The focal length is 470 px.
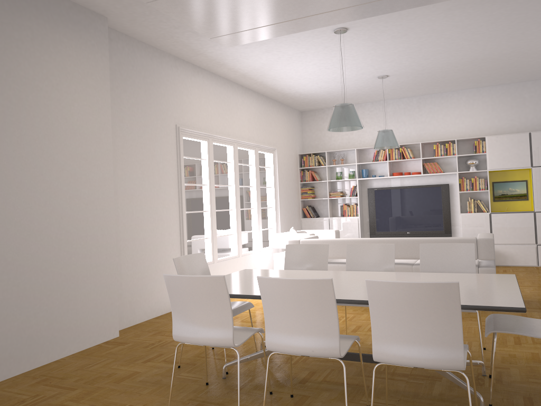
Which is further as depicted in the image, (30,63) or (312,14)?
(312,14)

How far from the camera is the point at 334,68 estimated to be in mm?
7573

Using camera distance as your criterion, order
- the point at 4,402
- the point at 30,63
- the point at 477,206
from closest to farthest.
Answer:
1. the point at 4,402
2. the point at 30,63
3. the point at 477,206

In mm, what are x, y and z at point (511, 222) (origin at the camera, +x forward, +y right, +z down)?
(8777, 4509, 555)

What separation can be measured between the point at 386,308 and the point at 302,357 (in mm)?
1839

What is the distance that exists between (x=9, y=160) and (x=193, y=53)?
321cm

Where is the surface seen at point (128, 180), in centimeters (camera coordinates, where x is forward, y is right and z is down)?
(560, -170, -15)

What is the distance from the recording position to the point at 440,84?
8.97 m

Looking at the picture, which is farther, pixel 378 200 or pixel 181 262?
pixel 378 200

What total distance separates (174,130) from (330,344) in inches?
177

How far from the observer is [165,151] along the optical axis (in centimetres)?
628

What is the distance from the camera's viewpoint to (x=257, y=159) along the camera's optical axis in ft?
28.7

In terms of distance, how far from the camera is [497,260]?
29.1ft

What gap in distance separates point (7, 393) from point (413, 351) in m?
3.07

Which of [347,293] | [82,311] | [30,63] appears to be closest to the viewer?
[347,293]

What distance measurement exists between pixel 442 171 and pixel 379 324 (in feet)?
24.5

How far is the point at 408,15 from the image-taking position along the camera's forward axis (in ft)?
18.0

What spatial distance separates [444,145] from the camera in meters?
9.45

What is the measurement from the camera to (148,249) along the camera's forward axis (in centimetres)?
586

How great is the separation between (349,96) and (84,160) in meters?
6.20

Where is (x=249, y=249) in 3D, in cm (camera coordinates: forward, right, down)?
(839, -37, 101)

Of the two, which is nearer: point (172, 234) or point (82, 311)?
point (82, 311)

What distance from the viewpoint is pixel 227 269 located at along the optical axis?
7583 mm
